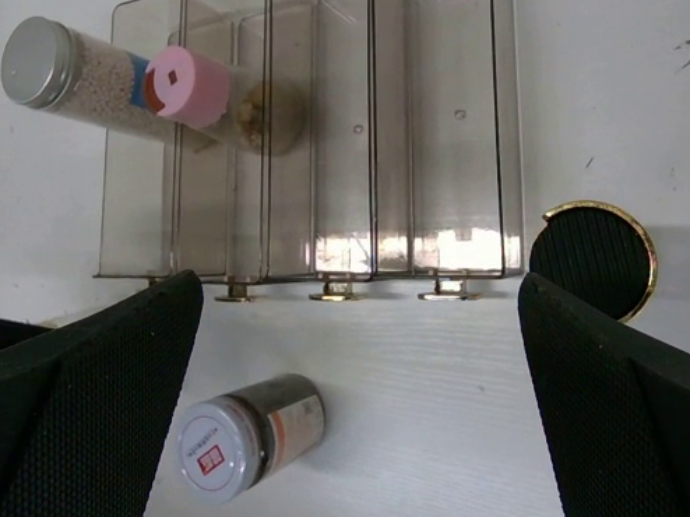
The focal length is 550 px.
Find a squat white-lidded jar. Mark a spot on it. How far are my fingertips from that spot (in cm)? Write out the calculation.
Where the fingertips would meet: pixel (358, 283), depth ≈ 14.9 cm
Squat white-lidded jar: pixel (238, 436), depth ≈ 32.7 cm
Ahead = object depth − fingertip depth = 32.7 − 14.9 = 17.8 cm
Right of the fingertips ≈ -7.9 cm
Down from the fingertips ≈ 11.5 cm
Distance = √(ahead² + right² + down²) = √(17.8² + (-7.9)² + 11.5²) = 22.6 cm
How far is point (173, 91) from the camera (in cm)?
34.4
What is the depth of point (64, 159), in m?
0.553
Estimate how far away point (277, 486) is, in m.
0.421
